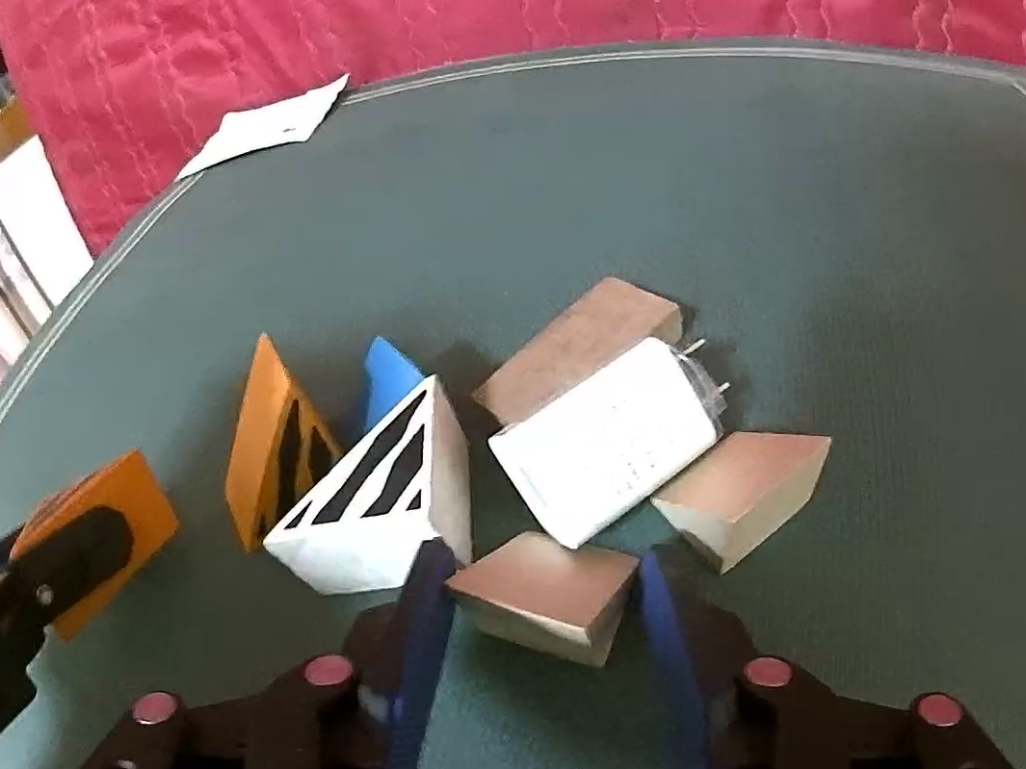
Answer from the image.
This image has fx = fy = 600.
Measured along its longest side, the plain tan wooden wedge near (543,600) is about 3.6 centimeters.
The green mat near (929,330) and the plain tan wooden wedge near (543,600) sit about 14.3 centimeters from each other.
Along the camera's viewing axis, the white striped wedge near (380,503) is 12.1 centimeters out.
